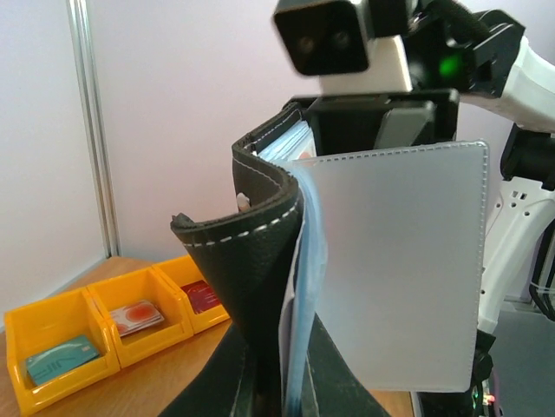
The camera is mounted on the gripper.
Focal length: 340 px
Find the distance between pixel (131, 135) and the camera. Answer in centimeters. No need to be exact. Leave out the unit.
81

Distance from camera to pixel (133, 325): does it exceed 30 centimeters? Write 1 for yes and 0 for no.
1

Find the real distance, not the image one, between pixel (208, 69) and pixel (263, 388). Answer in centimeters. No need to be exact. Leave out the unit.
74

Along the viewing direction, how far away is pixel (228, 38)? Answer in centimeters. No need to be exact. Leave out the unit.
69

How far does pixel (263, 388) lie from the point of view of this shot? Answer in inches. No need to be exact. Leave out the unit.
3

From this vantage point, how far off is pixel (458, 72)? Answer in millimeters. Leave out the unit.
251

